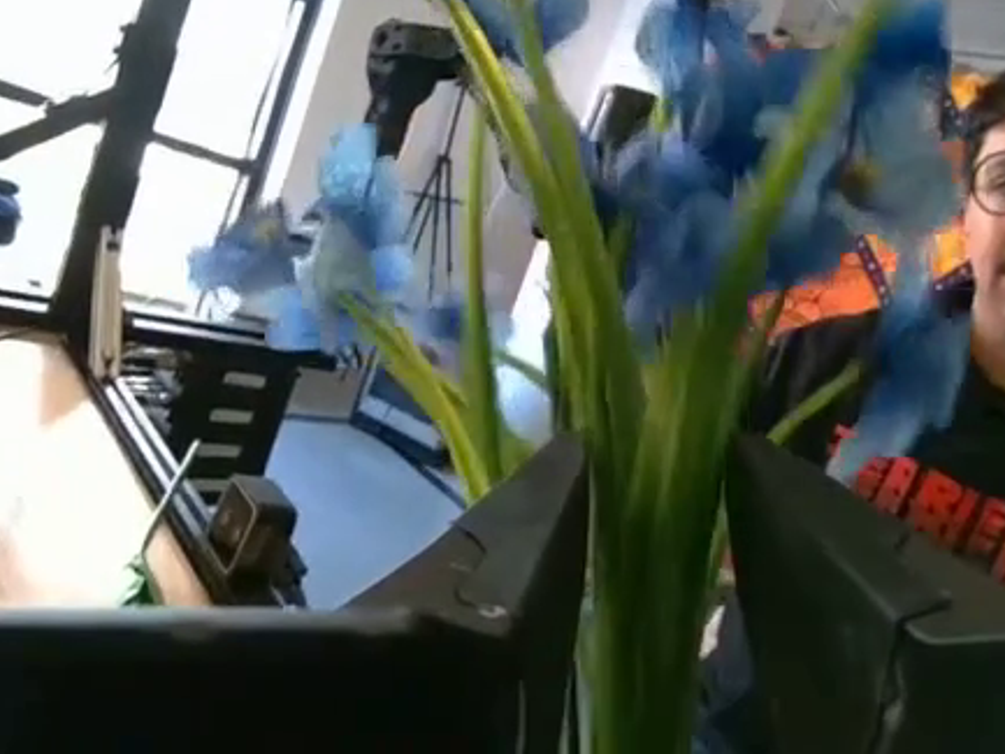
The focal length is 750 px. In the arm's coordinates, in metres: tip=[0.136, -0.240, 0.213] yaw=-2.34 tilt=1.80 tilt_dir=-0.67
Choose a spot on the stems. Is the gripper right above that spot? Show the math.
Stems: at (637, 476)
Spot straight below the gripper: (656, 474)
Gap right in the image ≈ -0.004 m
Gap up in the image ≈ -0.005 m
Image right, in the arm's axes = (cos(yaw), sin(yaw)) = (cos(-2.34), sin(-2.34)) = (-0.696, -0.718)
Image up, in the arm's axes = (-sin(yaw), cos(yaw)) = (0.718, -0.696)
Move = gap right · image right + gap up · image up = -0.004 · (-0.696, -0.718) + (-0.005) · (0.718, -0.696) = (-0.001, 0.006) m
Target = tip + move = (0.136, -0.240) + (-0.001, 0.006) = (0.135, -0.234) m
Length of the move = √((-0.001)² + 0.006²) = 0.006 m
Lined up (within 0.02 m)? 0.006 < 0.02, so yes
